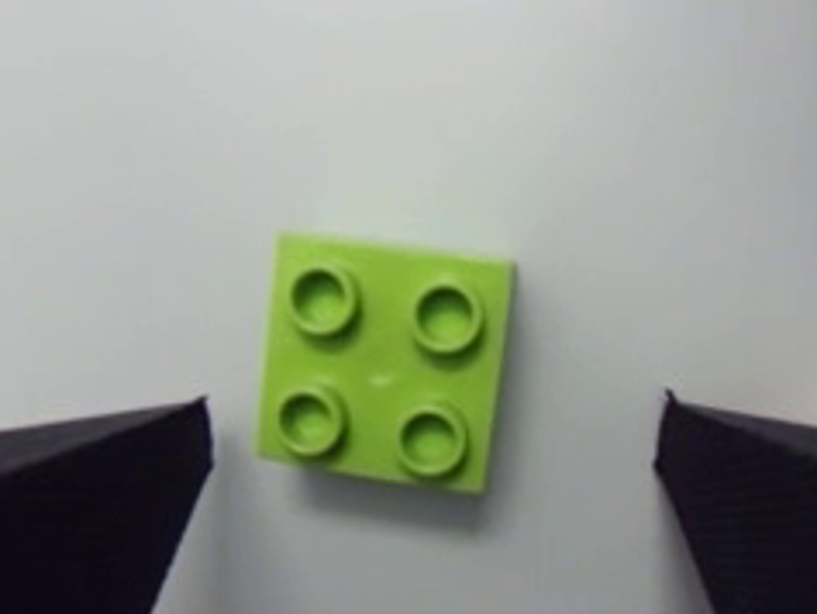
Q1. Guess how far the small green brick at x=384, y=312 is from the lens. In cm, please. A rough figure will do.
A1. 10 centimetres

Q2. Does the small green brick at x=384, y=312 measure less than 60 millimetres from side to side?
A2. yes

